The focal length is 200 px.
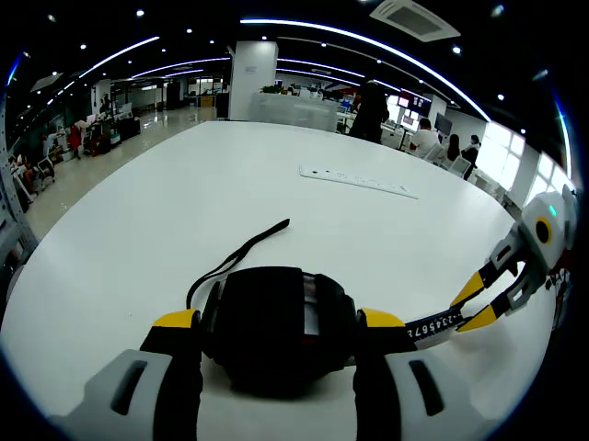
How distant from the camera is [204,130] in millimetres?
666

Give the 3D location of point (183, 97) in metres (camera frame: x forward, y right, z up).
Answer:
(4.649, -3.391, 4.174)

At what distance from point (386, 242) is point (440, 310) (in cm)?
12.9

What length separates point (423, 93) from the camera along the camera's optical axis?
3977 mm

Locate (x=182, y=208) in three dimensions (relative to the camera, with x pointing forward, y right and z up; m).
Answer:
(0.254, -0.153, 0.026)

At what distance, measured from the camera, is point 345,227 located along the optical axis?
0.882 ft

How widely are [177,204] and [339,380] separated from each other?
298 mm

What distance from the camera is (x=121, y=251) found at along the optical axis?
0.566 feet

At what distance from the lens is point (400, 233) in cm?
27.7

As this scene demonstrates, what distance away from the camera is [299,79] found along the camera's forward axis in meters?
5.132

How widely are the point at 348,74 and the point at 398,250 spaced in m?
7.010

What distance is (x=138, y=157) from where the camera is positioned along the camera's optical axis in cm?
40.3

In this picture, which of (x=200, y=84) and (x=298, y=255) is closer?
(x=298, y=255)

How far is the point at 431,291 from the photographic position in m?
0.188

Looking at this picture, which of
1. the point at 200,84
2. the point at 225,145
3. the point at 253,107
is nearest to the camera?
the point at 225,145

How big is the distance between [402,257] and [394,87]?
6.857 meters

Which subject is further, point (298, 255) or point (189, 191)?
point (189, 191)

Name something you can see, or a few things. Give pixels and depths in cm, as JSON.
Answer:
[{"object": "squat black tape measure case", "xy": [275, 309], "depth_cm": 8.3}]
